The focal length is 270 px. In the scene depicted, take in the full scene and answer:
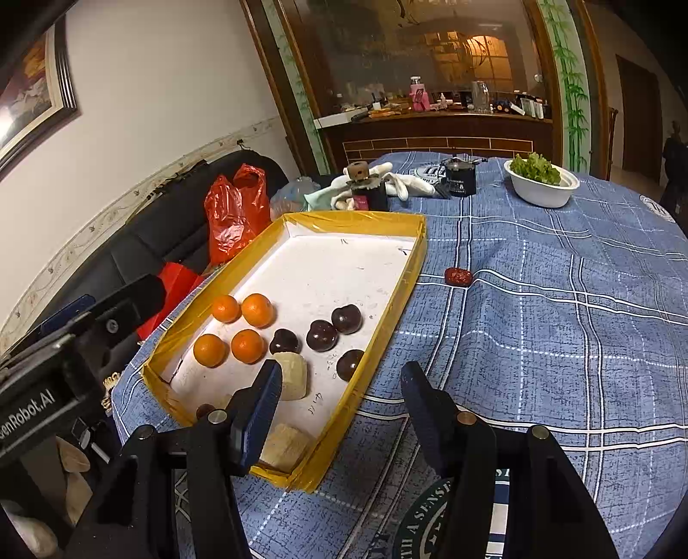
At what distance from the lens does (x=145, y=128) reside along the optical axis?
2.855 feet

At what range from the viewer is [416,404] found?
9.0 centimetres

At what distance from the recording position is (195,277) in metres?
0.771

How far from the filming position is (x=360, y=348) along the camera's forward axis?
0.237 m

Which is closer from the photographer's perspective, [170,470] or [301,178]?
[170,470]

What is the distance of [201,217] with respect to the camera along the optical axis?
1092 millimetres

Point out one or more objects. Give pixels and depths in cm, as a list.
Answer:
- tablecloth [559,344]: 17.3 cm
- dark mug [460,179]: 39.4 cm

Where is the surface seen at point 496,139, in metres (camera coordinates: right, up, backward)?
(0.677, 0.681, -0.840)

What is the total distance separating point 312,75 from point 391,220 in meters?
1.384

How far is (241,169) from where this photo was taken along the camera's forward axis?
30.66 inches

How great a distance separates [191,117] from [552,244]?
1683mm

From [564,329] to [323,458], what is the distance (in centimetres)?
23.6

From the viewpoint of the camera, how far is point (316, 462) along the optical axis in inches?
5.63

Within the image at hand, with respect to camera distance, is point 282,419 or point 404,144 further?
point 404,144

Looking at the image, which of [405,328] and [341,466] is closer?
[341,466]

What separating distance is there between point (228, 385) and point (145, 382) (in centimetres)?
9.4

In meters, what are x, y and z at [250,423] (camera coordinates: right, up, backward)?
(-0.027, -0.039, -0.071)

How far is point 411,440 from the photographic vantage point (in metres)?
0.154
